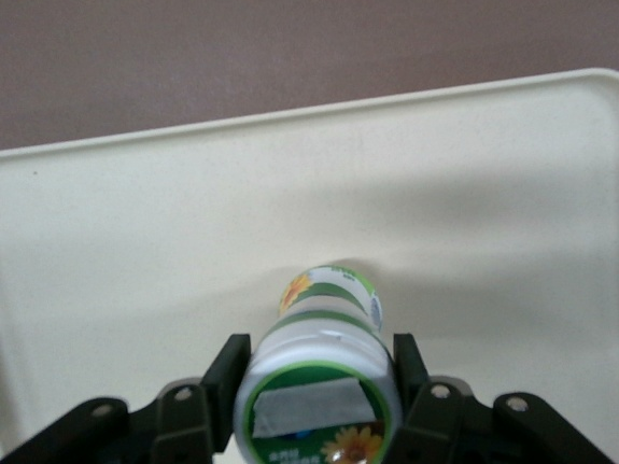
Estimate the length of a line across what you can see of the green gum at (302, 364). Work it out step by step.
True span ≈ 4.4 cm
Opposite edges: (249, 364), (392, 364)
Apparent span = 392 - 249 = 143 px
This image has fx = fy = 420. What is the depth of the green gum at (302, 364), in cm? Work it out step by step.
Depth = focal length · true span / apparent span = 420 · 4.4 / 143 = 12.9 cm
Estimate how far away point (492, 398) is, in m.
0.242
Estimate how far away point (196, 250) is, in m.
0.233
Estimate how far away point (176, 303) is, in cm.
23.8
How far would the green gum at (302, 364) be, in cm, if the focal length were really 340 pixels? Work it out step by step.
Depth = focal length · true span / apparent span = 340 · 4.4 / 143 = 10.5 cm
